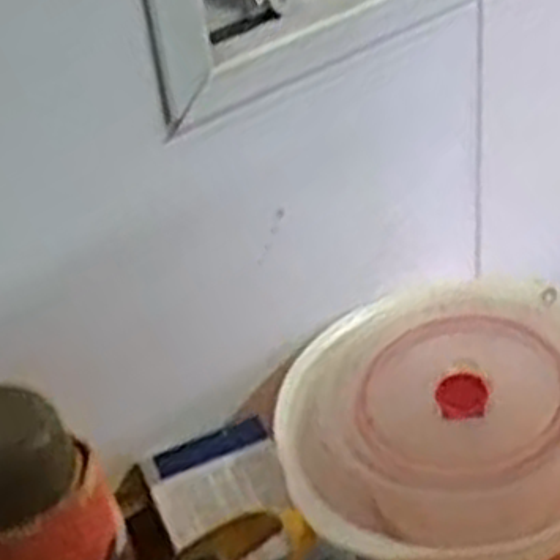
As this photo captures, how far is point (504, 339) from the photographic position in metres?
0.71

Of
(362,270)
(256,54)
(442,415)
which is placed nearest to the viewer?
(256,54)

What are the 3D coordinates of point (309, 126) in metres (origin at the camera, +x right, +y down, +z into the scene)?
(0.017, -0.088, 0.664)

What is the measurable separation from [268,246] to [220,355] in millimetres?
75

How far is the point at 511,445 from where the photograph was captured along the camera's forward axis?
65.6 centimetres

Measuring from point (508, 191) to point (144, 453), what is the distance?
300 mm

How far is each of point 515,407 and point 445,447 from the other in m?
0.05

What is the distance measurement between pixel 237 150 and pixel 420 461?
205 mm

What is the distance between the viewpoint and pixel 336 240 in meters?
0.72

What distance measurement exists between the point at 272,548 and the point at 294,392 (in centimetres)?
10.6

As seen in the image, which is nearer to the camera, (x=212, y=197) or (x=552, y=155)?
(x=212, y=197)

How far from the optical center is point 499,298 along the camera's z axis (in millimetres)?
761

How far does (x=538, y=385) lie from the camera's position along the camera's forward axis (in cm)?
67.5

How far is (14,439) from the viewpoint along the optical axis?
1.907 ft

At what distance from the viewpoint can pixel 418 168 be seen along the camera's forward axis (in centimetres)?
73.2

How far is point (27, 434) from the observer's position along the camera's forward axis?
586mm

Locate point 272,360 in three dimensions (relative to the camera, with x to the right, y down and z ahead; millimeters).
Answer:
(-5, 52, 753)

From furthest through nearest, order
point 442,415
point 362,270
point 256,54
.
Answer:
point 362,270, point 442,415, point 256,54

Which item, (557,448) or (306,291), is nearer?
(557,448)

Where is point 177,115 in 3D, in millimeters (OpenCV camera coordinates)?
(-53, -86, 609)

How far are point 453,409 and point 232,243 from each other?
0.16 m

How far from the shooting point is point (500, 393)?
680 mm

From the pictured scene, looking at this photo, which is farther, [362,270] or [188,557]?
[362,270]
